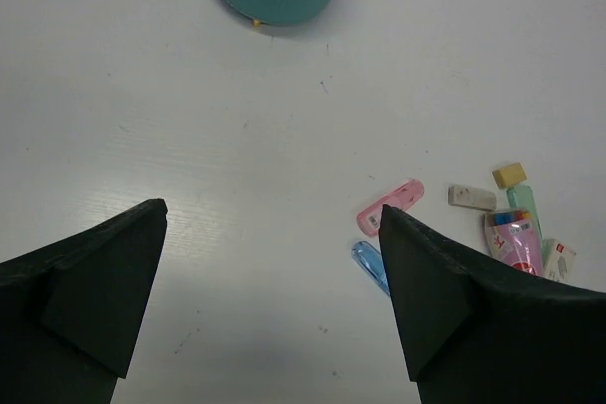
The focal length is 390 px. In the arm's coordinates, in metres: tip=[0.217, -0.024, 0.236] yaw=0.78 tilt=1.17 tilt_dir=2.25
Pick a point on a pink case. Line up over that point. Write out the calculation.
Pink case: pixel (404, 196)
Going straight down, the gripper lands at: (219, 250)
Offset right in the picture: about 0.187 m
Offset up in the picture: about 0.060 m
Picture right, in the arm's axes = (cos(yaw), sin(yaw)) = (cos(0.78), sin(0.78)) = (0.711, 0.703)
Picture up, in the arm's axes = (-sin(yaw), cos(yaw)) = (-0.703, 0.711)
Move = offset right * picture right + offset up * picture up = 0.187 * (0.711, 0.703) + 0.060 * (-0.703, 0.711) = (0.091, 0.174) m
Target = tip + move = (0.217, -0.024) + (0.091, 0.174) = (0.308, 0.150) m
Length of the move = sqrt(0.091^2 + 0.174^2) = 0.196 m
Lined up already (within 0.02 m)? 0.196 >= 0.02, so no
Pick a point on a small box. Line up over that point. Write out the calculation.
Small box: pixel (509, 176)
Going straight down, the gripper lands at: (219, 250)
Offset right in the picture: about 0.321 m
Offset up in the picture: about 0.089 m
Picture right, in the arm's axes = (cos(yaw), sin(yaw)) = (cos(0.78), sin(0.78)) = (0.711, 0.703)
Picture up, in the arm's axes = (-sin(yaw), cos(yaw)) = (-0.703, 0.711)
Move = offset right * picture right + offset up * picture up = 0.321 * (0.711, 0.703) + 0.089 * (-0.703, 0.711) = (0.166, 0.289) m
Target = tip + move = (0.217, -0.024) + (0.166, 0.289) = (0.383, 0.265) m
Length of the move = sqrt(0.166^2 + 0.289^2) = 0.333 m
Lined up already (within 0.02 m)? 0.333 >= 0.02, so no
